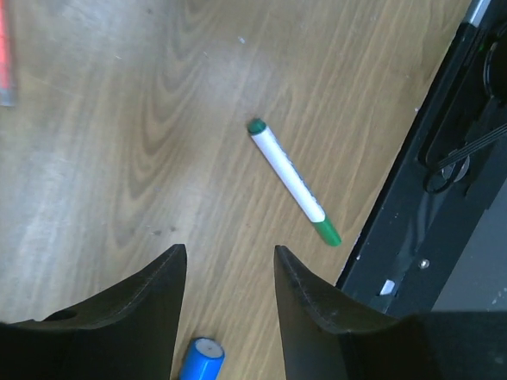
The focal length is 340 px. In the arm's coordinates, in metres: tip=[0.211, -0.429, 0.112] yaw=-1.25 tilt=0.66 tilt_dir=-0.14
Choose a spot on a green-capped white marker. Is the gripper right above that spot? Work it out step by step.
Green-capped white marker: pixel (293, 183)
Where the gripper would land: (191, 200)
Gap right in the image ≈ 0.073 m
Gap up in the image ≈ 0.008 m
Image right, in the arm's axes = (cos(yaw), sin(yaw)) = (cos(-1.25), sin(-1.25)) = (0.315, -0.949)
Image up, in the arm's axes = (-sin(yaw), cos(yaw)) = (0.949, 0.315)
Move = gap right × image right + gap up × image up = 0.073 × (0.315, -0.949) + 0.008 × (0.949, 0.315) = (0.031, -0.067) m
New position = tip + move = (0.211, -0.429) + (0.031, -0.067) = (0.242, -0.496) m
Length of the move = √(0.031² + (-0.067)²) = 0.074 m
Lined up (within 0.02 m)? 0.074 ≥ 0.02, so no
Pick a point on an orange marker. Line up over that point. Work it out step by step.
Orange marker: pixel (1, 50)
Where the gripper would land: (191, 200)
Gap right in the image ≈ -0.094 m
Gap up in the image ≈ 0.090 m
Image right, in the arm's axes = (cos(yaw), sin(yaw)) = (cos(-1.25), sin(-1.25)) = (0.315, -0.949)
Image up, in the arm's axes = (-sin(yaw), cos(yaw)) = (0.949, 0.315)
Move = gap right × image right + gap up × image up = -0.094 × (0.315, -0.949) + 0.090 × (0.949, 0.315) = (0.056, 0.118) m
New position = tip + move = (0.211, -0.429) + (0.056, 0.118) = (0.267, -0.311) m
Length of the move = √(0.056² + 0.118²) = 0.131 m
Already lined up (within 0.02 m)? 0.131 ≥ 0.02, so no
